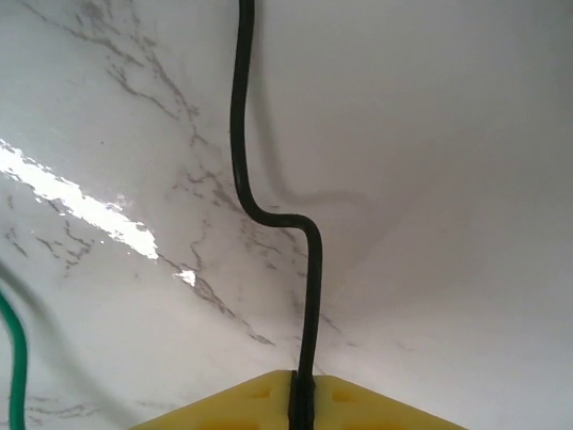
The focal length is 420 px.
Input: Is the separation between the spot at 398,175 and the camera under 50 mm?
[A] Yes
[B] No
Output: B
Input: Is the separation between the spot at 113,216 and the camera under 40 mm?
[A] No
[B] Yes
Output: A
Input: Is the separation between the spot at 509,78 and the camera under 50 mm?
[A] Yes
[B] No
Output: B
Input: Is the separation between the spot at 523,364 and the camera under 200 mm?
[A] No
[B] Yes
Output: B
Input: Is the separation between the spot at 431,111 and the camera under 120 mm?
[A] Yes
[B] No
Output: A
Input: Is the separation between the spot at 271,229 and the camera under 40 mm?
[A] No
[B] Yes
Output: A
